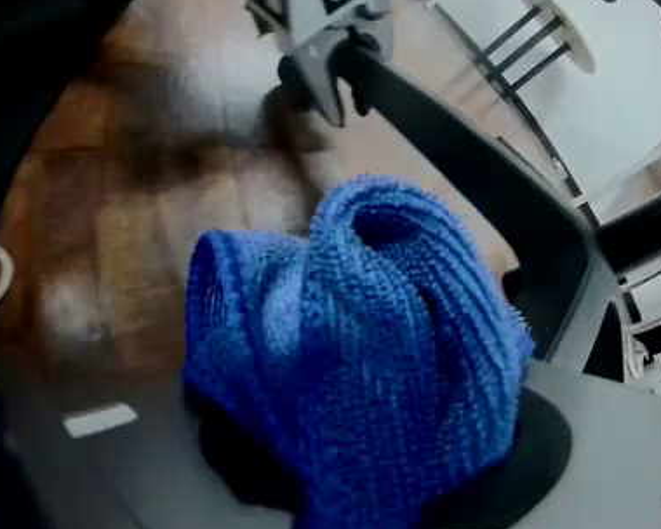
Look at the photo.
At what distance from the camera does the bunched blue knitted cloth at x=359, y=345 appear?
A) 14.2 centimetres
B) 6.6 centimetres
B
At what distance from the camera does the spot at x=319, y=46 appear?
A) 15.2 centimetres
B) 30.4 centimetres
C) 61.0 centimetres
A
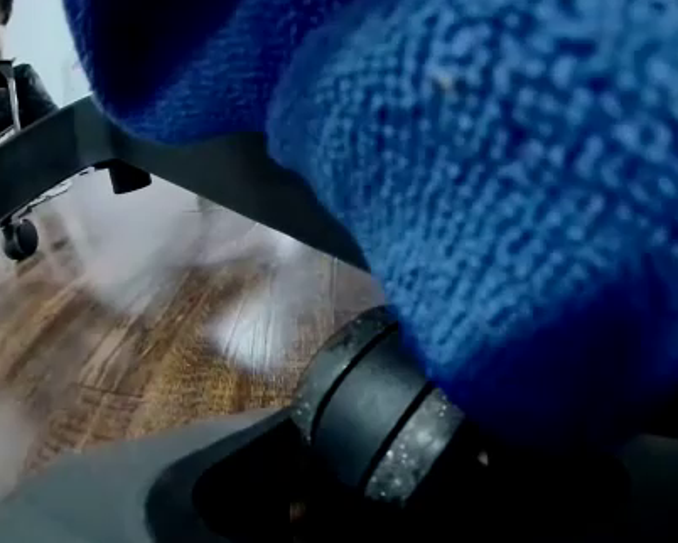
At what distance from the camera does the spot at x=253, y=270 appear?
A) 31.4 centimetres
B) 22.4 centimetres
B
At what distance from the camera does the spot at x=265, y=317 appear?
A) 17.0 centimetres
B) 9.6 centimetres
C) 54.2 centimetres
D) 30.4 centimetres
A
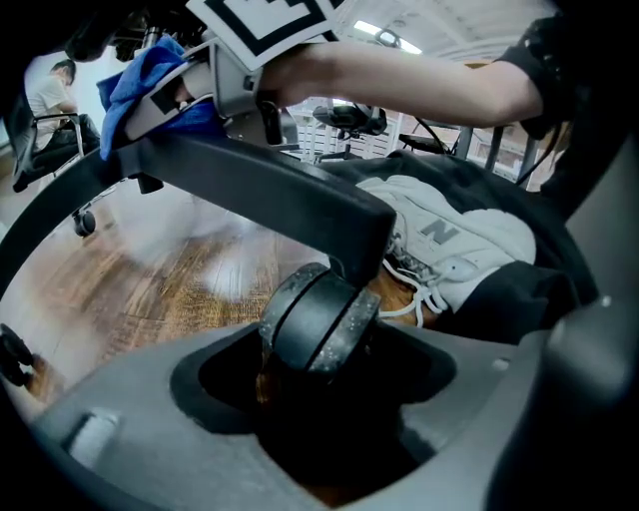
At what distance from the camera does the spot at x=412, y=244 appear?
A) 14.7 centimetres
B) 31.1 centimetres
A
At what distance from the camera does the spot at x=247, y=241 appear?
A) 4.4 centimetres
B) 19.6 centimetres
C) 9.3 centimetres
B
